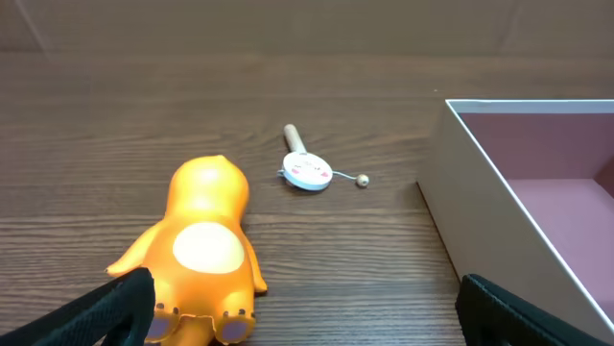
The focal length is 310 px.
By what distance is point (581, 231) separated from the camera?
26.7cm

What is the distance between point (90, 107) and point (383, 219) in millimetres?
397

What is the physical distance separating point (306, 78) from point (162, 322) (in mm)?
400

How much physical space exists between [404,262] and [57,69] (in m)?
0.58

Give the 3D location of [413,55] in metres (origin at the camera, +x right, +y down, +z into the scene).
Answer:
(0.187, -0.210, 0.551)

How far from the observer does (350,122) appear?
0.39 meters

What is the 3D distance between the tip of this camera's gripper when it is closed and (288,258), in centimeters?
15.5

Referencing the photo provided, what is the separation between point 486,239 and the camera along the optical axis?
0.21 m

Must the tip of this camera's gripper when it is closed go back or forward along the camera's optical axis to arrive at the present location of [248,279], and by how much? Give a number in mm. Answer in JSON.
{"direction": "forward", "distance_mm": 81}

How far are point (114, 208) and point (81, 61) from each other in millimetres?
369

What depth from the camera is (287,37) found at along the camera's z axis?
21.03 inches

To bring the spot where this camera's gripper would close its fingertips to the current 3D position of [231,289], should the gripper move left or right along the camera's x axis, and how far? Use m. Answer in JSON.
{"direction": "left", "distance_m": 0.040}

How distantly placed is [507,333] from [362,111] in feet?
1.18

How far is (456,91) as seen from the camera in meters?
0.46

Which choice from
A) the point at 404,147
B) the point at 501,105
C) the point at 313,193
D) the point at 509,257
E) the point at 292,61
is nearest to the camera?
the point at 509,257

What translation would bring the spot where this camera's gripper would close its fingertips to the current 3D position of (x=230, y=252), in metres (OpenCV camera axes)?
(-0.043, 0.010, 0.078)

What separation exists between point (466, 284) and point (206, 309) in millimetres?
126

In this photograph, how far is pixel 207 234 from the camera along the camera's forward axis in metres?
0.18

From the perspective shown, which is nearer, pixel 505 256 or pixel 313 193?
pixel 505 256

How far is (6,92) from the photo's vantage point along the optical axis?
0.43 m

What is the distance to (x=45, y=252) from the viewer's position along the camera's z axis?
0.24m

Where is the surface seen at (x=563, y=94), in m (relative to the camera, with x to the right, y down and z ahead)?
(0.377, -0.117, 0.456)

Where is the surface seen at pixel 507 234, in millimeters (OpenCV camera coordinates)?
(121, 37, 187)

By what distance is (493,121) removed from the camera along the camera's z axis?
0.26m

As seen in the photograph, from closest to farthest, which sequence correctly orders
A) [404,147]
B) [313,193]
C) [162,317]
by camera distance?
[162,317], [313,193], [404,147]

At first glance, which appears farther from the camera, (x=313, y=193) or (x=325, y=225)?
(x=313, y=193)

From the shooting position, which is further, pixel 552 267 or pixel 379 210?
pixel 379 210
